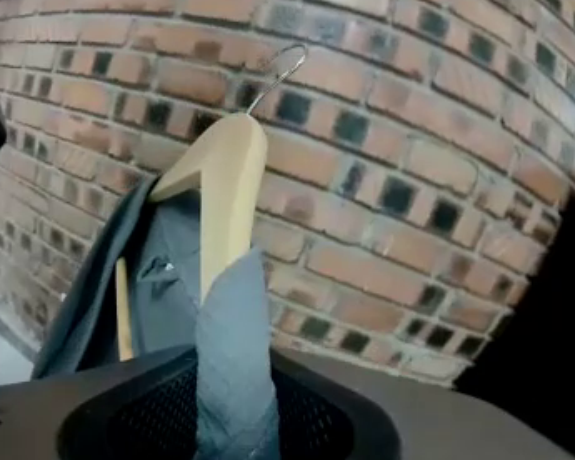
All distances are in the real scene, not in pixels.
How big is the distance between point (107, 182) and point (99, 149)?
0.196ft

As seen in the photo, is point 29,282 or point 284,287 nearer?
point 284,287

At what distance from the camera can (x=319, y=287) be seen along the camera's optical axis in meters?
0.38

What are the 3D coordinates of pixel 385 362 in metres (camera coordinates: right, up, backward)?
(0.176, -0.229, -0.418)

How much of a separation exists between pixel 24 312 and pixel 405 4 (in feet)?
3.65

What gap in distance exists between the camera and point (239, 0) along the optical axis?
26.4cm

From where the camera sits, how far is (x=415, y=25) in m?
0.27

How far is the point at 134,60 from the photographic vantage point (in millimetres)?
290

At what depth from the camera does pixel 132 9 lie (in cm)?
26.3

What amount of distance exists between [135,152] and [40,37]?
0.36 metres

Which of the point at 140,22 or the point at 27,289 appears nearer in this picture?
the point at 140,22

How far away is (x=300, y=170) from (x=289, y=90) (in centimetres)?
10.6

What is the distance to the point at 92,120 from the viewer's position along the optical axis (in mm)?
321

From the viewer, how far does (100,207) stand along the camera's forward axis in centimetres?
36.6

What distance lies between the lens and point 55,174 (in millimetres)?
352

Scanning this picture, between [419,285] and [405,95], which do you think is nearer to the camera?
[405,95]

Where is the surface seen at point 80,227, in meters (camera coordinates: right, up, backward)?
(-0.389, -0.001, -0.382)
